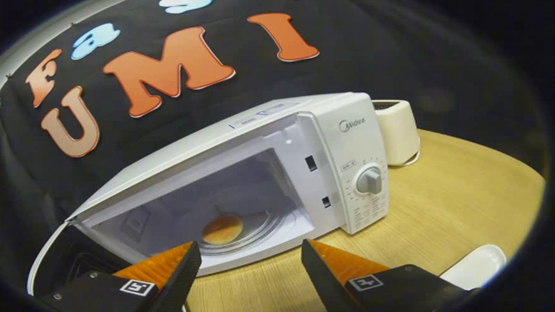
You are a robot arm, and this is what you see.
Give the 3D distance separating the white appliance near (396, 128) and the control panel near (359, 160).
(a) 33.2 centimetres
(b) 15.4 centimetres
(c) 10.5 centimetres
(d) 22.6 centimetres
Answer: (d)
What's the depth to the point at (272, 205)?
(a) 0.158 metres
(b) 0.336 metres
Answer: (b)
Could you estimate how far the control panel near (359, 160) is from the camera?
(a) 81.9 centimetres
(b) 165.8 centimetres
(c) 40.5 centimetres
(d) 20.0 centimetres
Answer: (d)
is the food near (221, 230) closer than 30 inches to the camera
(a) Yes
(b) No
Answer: (a)
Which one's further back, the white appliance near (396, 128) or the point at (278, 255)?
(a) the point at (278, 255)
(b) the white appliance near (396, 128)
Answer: (b)
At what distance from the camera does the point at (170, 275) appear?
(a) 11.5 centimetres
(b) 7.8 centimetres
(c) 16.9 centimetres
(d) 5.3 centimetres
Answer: (b)
